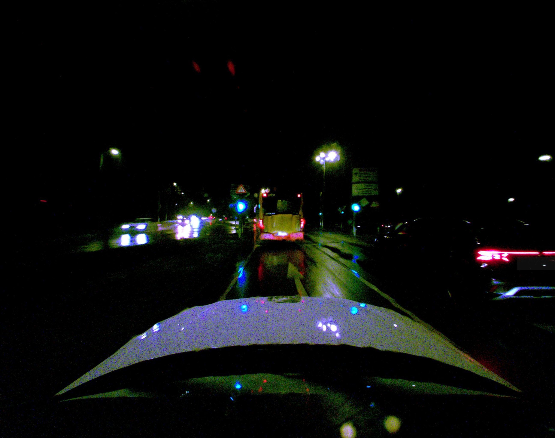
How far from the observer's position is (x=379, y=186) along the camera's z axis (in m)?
17.1

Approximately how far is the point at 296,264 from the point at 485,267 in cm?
853

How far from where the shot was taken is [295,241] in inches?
446

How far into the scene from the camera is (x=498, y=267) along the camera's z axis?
10.1 ft

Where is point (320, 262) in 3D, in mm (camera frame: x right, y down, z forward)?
(1332, 1500, 7020)

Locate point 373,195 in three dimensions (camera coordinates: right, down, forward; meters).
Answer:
(7.59, -1.83, 17.17)

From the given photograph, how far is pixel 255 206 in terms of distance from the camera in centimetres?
5753

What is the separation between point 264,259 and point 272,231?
58.8 inches

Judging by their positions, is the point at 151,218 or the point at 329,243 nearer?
the point at 329,243

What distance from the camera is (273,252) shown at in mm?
11084

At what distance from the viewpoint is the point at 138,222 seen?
2109 cm

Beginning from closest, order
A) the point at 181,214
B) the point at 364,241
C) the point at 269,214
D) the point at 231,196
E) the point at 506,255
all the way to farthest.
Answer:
the point at 506,255
the point at 181,214
the point at 269,214
the point at 364,241
the point at 231,196

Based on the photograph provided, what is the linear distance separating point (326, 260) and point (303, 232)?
4037 millimetres

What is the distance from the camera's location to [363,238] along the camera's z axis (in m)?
14.2

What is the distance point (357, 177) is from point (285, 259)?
34.2ft

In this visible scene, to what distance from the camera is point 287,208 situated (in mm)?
11221

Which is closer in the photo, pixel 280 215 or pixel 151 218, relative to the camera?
pixel 280 215

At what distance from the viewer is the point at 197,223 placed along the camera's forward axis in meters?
6.55

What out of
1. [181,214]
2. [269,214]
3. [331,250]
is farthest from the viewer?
[269,214]

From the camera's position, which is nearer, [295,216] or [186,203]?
[186,203]

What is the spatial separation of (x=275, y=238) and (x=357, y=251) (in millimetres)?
4178

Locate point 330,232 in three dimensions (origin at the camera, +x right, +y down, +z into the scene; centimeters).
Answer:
(504, 149, 2115)

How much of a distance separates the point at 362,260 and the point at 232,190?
11782 millimetres
